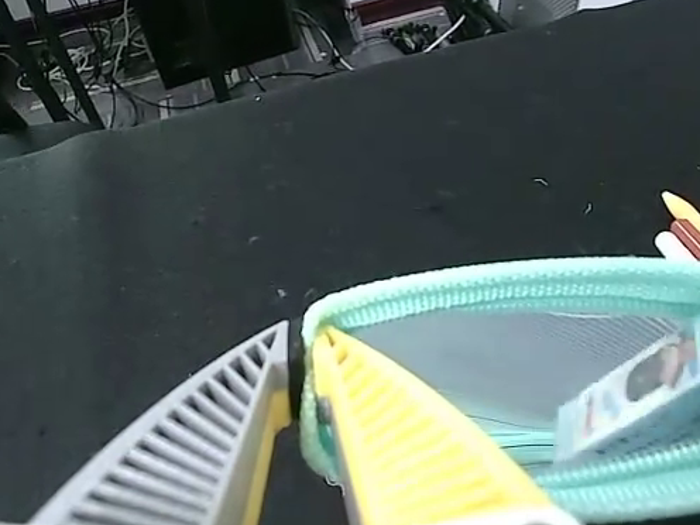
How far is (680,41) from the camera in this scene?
1.293ft

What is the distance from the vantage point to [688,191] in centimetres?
34.0

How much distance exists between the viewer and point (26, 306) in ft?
1.091

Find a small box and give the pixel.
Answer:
(638, 387)

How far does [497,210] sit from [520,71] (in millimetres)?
107

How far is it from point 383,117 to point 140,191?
0.488 ft

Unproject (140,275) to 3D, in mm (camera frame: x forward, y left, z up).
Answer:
(337, 111, -7)

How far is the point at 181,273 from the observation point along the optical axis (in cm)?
33.7

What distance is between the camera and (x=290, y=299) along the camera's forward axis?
1.064 ft

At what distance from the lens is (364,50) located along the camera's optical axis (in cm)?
168.1

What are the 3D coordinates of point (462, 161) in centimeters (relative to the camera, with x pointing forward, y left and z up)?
(36.0, -6.3, 5.7)

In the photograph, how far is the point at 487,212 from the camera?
1.120 ft

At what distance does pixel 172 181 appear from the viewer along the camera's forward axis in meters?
0.369

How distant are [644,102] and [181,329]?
0.287 meters

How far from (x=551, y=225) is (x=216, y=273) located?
176 mm
